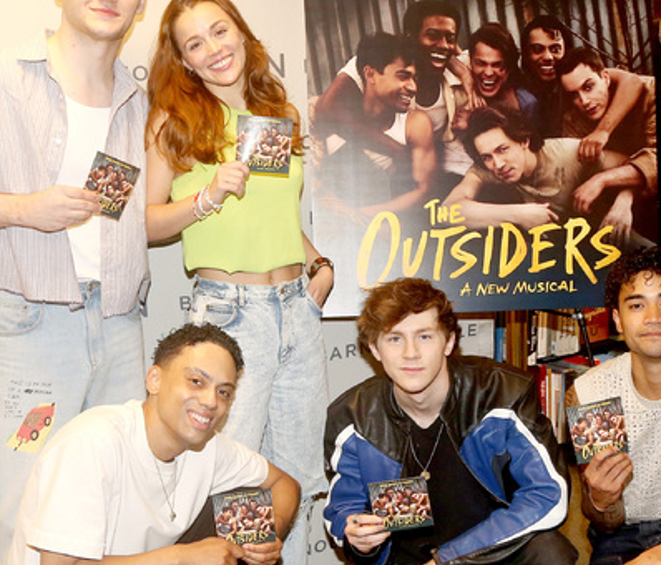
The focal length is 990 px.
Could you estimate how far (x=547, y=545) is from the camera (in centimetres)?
253

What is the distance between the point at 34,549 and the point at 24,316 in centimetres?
60

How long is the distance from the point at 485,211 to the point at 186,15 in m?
1.06

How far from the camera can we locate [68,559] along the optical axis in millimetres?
2160

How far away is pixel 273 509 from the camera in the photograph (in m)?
2.42

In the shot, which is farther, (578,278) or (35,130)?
(578,278)

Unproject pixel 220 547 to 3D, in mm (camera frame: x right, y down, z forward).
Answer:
(-260, 623, 2296)

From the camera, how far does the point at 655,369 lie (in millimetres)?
2582

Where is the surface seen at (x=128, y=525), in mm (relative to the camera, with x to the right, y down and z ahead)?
(-476, 574, 2314)

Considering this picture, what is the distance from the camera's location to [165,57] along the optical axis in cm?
274

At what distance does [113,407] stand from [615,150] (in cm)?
176

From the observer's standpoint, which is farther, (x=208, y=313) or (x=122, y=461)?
(x=208, y=313)

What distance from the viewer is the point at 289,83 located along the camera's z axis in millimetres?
3244

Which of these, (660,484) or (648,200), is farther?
(648,200)

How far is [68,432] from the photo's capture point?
226 centimetres

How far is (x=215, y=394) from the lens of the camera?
229 centimetres

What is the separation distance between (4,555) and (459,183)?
1.69 m

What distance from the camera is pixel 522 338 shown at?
4.34m

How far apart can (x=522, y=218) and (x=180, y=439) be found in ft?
4.40

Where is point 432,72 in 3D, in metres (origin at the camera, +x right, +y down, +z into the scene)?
(0.31, -0.64, 3.06)

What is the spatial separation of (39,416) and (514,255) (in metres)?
1.49
